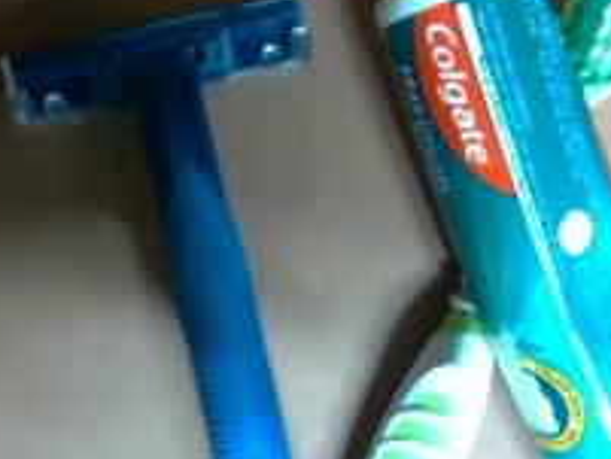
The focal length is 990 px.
Operator: Report the depth value at the spot at (141, 335).
Robot: 0.148m
Operator: Report the depth value at the spot at (533, 272).
Robot: 0.128m
Operator: Report the depth value at the spot at (460, 34).
Robot: 0.122m
Operator: Report the depth value at the spot at (387, 208).
Robot: 0.151m
Operator: Report the depth value at the spot at (299, 281).
Robot: 0.151m
